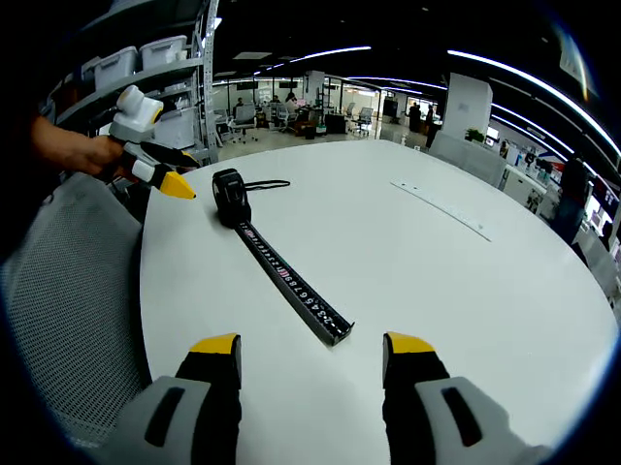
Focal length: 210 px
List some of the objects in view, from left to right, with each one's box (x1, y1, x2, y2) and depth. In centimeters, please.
white plastic storage bin: [154, 108, 195, 149]; 87.2 cm
black tape measure: [212, 169, 353, 346]; 29.2 cm
office chair: [213, 109, 231, 141]; 367.1 cm
office chair: [228, 104, 256, 143]; 381.7 cm
office chair: [276, 104, 295, 132]; 442.2 cm
gray mesh chair: [344, 102, 355, 132]; 508.1 cm
office chair: [354, 108, 373, 136]; 485.6 cm
white ruler: [391, 181, 492, 242]; 36.0 cm
green potted plant: [465, 128, 485, 143]; 224.9 cm

